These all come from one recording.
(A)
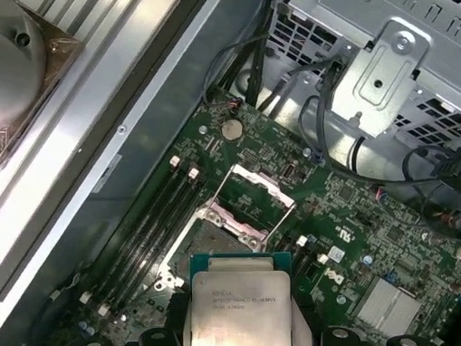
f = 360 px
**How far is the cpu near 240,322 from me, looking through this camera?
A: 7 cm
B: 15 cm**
B

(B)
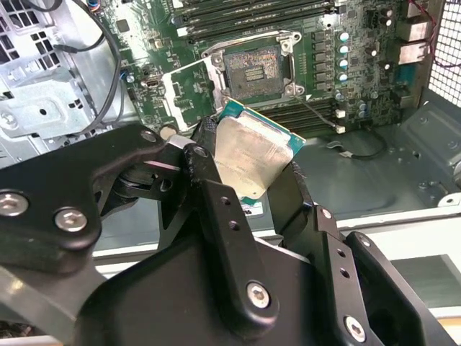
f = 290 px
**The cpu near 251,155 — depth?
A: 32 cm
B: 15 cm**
B

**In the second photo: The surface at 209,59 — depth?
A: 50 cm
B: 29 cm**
B

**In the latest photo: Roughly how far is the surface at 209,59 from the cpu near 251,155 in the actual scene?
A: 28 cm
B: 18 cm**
B

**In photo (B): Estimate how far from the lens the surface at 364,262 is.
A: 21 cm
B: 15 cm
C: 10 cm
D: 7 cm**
C

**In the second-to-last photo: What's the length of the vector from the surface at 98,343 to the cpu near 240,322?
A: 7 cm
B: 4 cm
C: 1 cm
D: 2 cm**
A

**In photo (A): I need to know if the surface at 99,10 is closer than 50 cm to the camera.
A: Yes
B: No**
A

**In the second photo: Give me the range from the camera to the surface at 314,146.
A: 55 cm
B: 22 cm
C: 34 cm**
C

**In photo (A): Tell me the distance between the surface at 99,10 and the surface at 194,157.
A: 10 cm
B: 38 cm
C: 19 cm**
C

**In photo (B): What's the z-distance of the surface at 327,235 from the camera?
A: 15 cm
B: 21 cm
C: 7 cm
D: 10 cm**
D

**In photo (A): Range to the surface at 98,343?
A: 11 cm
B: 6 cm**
A

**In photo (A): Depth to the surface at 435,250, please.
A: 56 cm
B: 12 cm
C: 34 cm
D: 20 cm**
C

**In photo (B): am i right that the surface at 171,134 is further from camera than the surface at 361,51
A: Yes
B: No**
A

